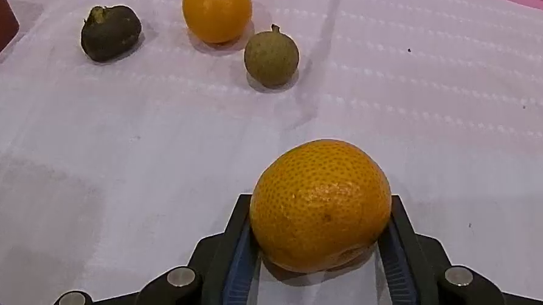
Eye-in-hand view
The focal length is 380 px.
Operator: In a left-right flipped copy of this picture, which side would the orange at <322, 200> be on relative to the dark fruit at <109, 30>, right or left?
Robot: Left.
Operator: Should I advise someone starting from the dark fruit at <109, 30> to search to the left in the image for the orange at <322, 200>?
Robot: No.
Operator: For the small green-brown fruit at <272, 58> and the orange at <322, 200> to be equally far from the camera by moving only the orange at <322, 200>, should the orange at <322, 200> go away from the camera or toward the camera?
Robot: Away from the camera.
